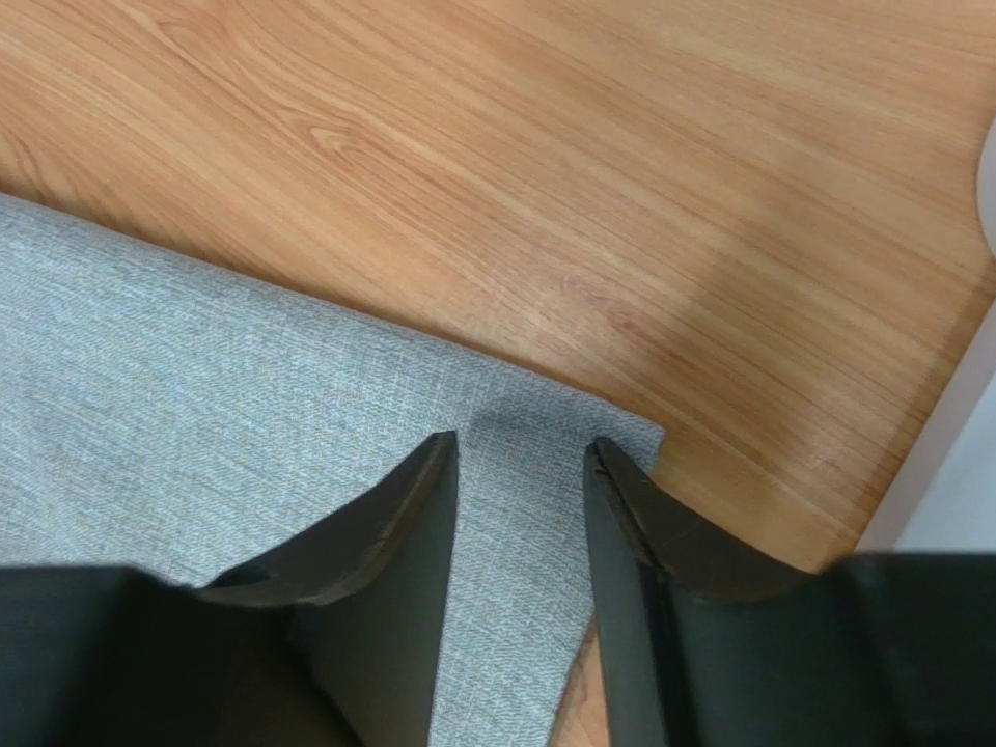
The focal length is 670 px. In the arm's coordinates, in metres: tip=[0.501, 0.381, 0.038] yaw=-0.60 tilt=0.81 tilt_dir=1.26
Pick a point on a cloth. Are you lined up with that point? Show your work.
Cloth: at (136, 406)
Spot straight below the gripper: (530, 439)
Gap right in the picture ≈ -0.126 m
Gap up in the picture ≈ 0.001 m
Picture right, in the arm's axes = (cos(yaw), sin(yaw)) = (cos(-0.60), sin(-0.60)) = (0.825, -0.565)
Picture up, in the arm's axes = (-sin(yaw), cos(yaw)) = (0.565, 0.825)
Move = gap right × picture right + gap up × picture up = -0.126 × (0.825, -0.565) + 0.001 × (0.565, 0.825) = (-0.103, 0.072) m
Target = tip + move = (0.501, 0.381) + (-0.103, 0.072) = (0.398, 0.453) m
Distance to move = √((-0.103)² + 0.072²) = 0.126 m
Lined up (within 0.02 m)? 0.126 ≥ 0.02, so no
